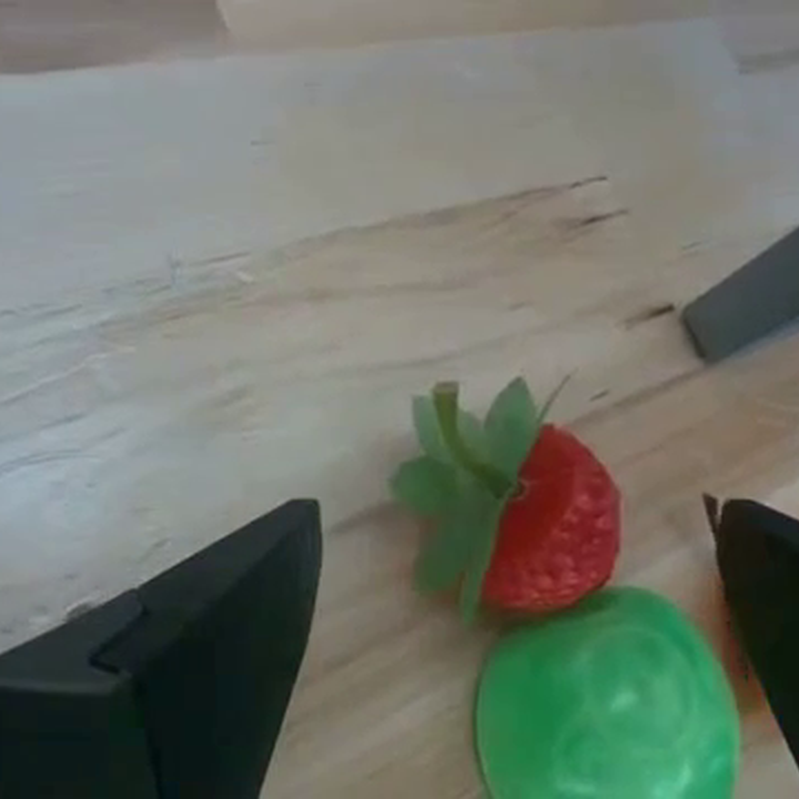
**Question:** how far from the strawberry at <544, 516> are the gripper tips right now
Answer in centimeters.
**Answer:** 0.5 cm.

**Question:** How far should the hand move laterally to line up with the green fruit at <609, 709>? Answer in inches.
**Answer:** About 0.5 in right, I think.

